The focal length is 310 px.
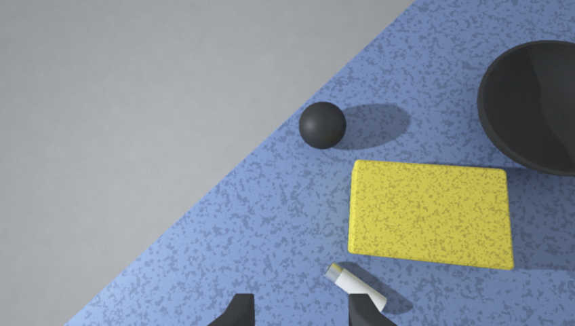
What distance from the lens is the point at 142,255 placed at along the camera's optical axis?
289 mm

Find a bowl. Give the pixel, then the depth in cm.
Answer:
(532, 105), 28.2 cm

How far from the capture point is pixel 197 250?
284 mm

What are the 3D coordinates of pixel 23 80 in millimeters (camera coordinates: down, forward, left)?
(-381, 1448, 1222)

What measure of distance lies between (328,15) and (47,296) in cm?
156.5

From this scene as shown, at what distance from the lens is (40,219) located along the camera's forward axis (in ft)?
4.08

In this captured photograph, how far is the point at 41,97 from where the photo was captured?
4.624 ft

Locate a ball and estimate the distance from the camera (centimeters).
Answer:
(322,125), 26.0 centimeters

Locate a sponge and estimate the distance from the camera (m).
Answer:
(430, 214), 0.233 m

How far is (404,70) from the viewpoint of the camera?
0.31 m

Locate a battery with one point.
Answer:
(353, 284)

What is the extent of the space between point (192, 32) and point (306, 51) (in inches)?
21.09

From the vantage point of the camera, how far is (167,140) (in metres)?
1.27

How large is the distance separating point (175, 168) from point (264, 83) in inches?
19.55

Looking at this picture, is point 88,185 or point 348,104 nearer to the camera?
point 348,104

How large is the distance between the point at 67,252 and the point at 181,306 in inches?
47.32

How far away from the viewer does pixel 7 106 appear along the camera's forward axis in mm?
1416

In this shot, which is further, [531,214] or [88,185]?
[88,185]

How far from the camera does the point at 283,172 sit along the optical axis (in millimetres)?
296

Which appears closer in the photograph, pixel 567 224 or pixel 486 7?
pixel 567 224

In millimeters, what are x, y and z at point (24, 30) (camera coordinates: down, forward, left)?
(-650, 1535, 1289)
